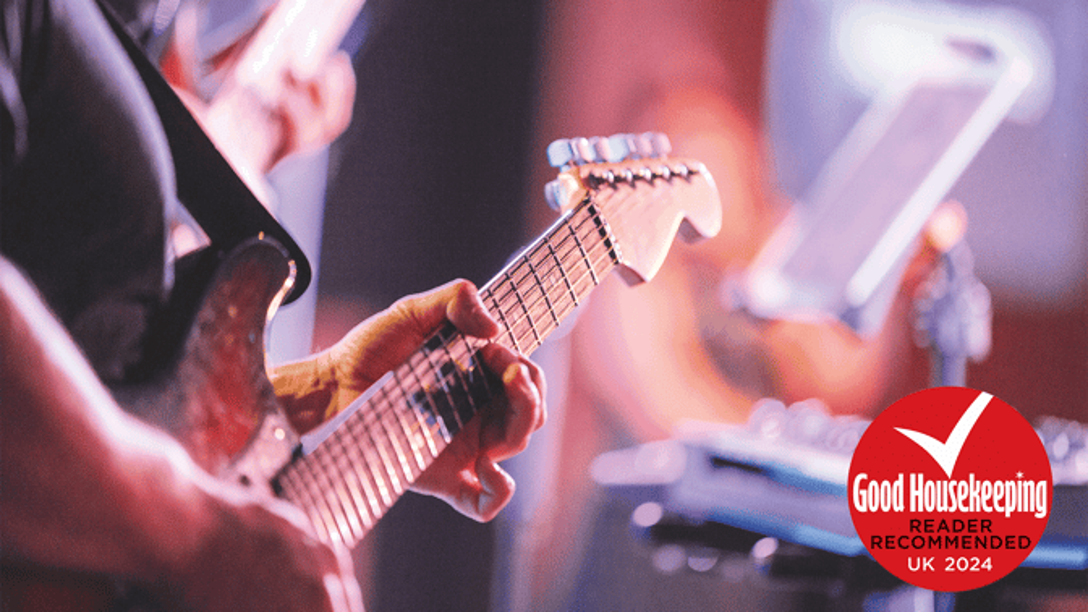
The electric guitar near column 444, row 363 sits 0.63 meters from the camera.
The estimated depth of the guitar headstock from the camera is 0.72 meters.
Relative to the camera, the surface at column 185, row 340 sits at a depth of 0.55 meters.
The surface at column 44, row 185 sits 0.53 meters from the camera.
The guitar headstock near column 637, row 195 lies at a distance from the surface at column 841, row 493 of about 0.41 meters.
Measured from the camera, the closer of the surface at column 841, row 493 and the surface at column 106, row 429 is the surface at column 106, row 429.
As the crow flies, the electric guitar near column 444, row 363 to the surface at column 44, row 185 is 0.23 meters.
